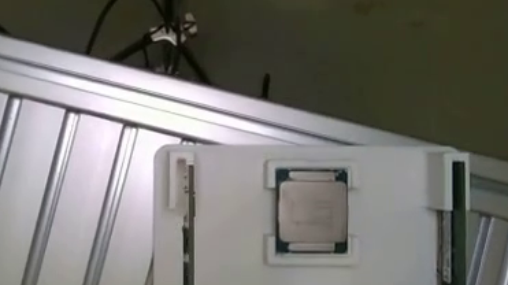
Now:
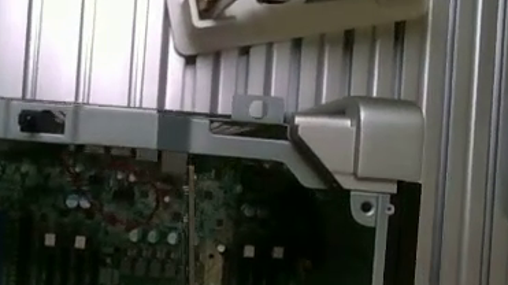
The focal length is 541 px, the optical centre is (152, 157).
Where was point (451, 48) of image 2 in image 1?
out of view
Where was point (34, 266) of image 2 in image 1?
out of view
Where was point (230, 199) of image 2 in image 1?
out of view
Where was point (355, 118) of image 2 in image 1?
out of view
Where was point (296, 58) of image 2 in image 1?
out of view
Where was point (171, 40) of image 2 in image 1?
out of view
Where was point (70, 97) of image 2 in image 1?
out of view
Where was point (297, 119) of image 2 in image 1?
out of view
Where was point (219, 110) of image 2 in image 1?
out of view
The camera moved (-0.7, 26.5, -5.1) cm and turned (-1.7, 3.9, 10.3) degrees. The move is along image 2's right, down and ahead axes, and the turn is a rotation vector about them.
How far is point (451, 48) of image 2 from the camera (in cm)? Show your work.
Match in image 1: out of view, so can't triangulate
Estimated depth ≈ 41.7 cm
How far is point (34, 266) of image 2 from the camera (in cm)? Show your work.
Match in image 1: out of view, so can't triangulate
Estimated depth ≈ 37.9 cm
